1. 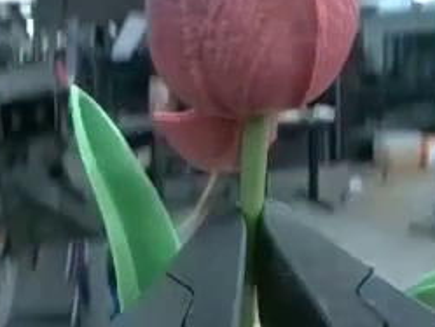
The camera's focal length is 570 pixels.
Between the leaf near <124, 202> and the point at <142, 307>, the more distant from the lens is the leaf near <124, 202>.
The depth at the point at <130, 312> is 0.066 m.
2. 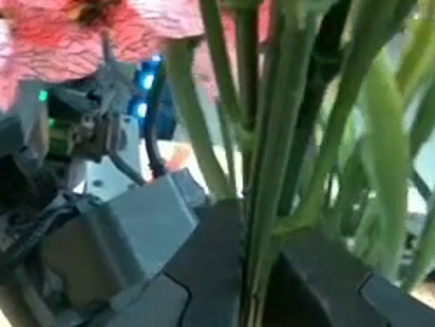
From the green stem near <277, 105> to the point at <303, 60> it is 0.008 m.
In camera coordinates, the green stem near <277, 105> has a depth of 0.077 m.
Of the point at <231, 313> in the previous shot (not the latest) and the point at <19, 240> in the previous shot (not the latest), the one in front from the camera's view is the point at <231, 313> in the previous shot (not the latest).
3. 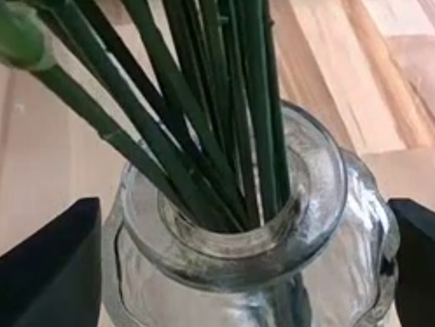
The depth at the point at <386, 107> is 0.284 m.
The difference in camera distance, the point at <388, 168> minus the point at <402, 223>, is 0.164 m.
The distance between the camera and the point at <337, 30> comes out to 0.320 m.
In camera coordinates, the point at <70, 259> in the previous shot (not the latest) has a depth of 0.216 m.
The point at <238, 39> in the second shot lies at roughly 0.078 m from the camera.
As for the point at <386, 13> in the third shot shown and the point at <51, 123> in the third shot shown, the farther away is the point at <386, 13> in the third shot shown.
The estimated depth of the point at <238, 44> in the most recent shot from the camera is 0.077 m.
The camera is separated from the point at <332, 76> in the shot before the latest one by 0.076 m.
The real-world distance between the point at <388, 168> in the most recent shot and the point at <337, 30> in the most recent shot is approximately 0.098 m.
